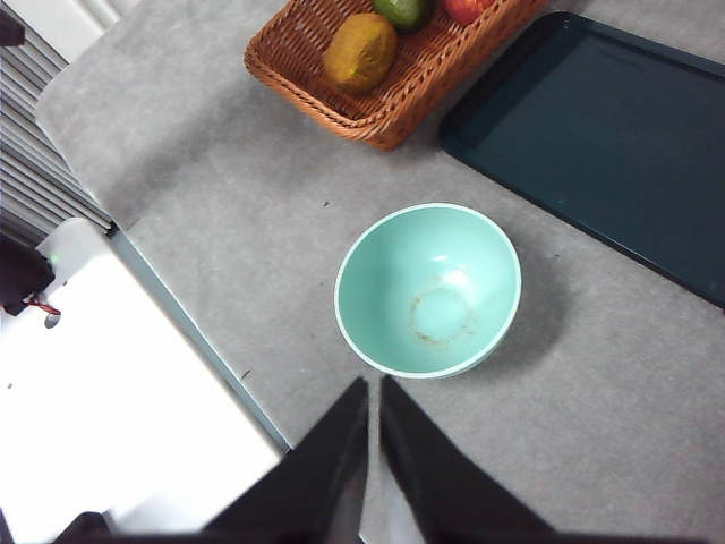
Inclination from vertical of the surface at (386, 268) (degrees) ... 24
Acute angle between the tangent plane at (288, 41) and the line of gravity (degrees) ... 16
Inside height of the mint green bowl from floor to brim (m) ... 0.055
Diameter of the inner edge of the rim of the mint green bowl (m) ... 0.113
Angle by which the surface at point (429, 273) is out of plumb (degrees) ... 62
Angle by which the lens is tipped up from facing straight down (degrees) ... 33
